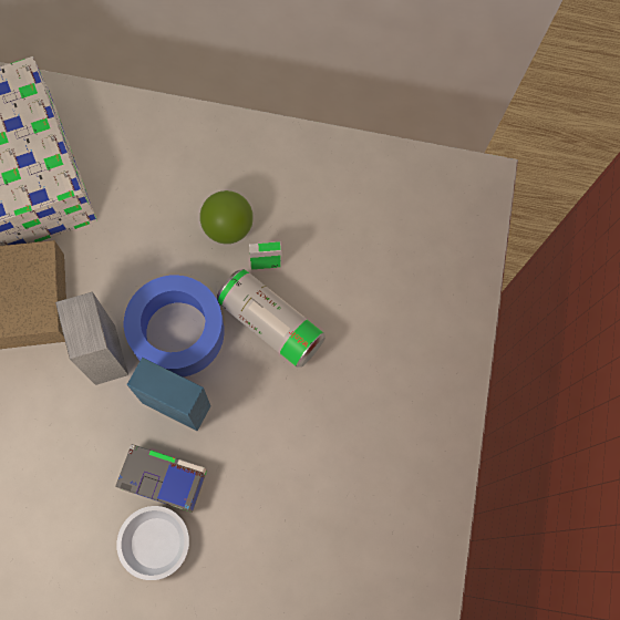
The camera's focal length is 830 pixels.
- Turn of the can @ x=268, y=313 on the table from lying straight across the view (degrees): 39
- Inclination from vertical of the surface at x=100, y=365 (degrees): 0
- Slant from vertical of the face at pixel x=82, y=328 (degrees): 90
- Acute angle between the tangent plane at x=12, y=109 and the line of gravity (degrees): 90
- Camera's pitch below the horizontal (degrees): 73
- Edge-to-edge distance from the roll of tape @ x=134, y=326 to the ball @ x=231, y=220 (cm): 6.1
